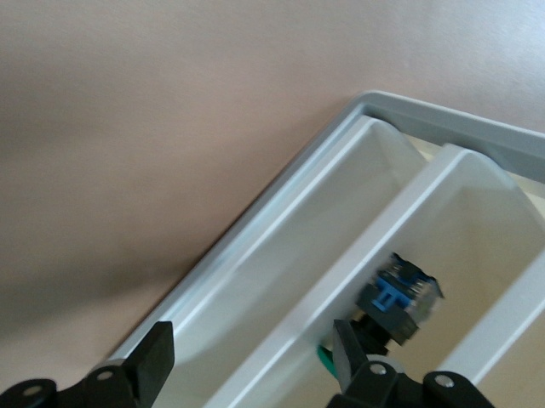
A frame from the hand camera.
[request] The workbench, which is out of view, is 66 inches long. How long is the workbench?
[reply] The workbench is 66 inches long.
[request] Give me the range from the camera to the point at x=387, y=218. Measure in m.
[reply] 0.174 meters
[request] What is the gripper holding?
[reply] Nothing
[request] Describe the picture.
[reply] Black gripper fingers are over a pale divided bin with a grey rim, which has a small black and blue part inside and sits on a plain, light brownish surface.
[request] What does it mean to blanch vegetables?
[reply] Boil briefly, then chill quickly
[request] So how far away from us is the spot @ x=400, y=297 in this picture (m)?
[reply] 0.174 meters
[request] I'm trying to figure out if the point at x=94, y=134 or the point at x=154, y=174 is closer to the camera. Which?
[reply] the point at x=94, y=134
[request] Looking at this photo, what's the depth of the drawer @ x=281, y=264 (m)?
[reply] 0.247 meters
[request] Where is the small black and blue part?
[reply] In the divided bin
